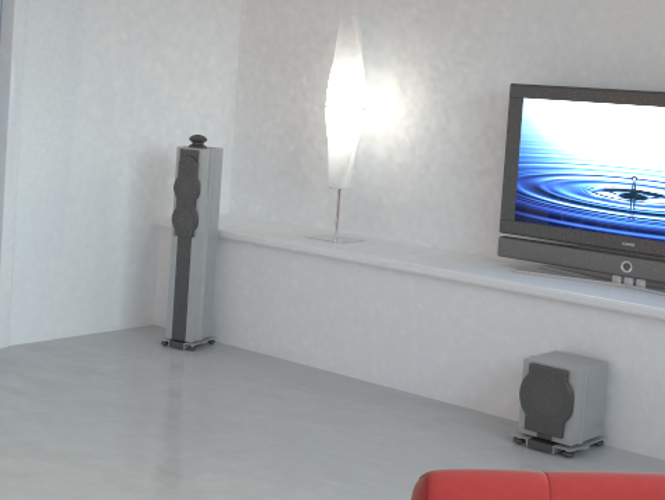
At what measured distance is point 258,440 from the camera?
5.25m

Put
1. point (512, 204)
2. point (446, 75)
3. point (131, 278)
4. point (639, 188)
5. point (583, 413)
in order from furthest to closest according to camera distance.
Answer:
point (131, 278) → point (446, 75) → point (512, 204) → point (639, 188) → point (583, 413)

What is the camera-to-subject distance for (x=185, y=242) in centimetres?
674

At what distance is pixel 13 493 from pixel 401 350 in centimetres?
247

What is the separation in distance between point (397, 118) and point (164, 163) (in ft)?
4.65

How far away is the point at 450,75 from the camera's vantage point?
6.72m

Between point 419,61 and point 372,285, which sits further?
point 419,61

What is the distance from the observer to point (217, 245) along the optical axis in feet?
23.1

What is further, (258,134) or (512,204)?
(258,134)

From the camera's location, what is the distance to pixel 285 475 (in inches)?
190

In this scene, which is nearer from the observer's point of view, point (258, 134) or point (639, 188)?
point (639, 188)

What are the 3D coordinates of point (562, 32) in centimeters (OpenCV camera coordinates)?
(116, -110, 630)

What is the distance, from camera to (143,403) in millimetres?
5661

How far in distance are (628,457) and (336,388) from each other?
1.46 m

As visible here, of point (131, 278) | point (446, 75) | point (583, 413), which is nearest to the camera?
point (583, 413)

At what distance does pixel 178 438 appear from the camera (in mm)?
5183

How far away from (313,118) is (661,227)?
2.30 metres

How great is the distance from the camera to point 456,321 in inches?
240

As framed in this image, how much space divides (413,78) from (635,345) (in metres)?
2.07

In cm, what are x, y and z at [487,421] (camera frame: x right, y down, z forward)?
(71, 78, 588)

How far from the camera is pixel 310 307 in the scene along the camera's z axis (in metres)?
6.65

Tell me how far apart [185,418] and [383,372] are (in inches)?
50.7

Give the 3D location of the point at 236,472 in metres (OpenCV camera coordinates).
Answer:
(-0.37, 0.85, 4.81)
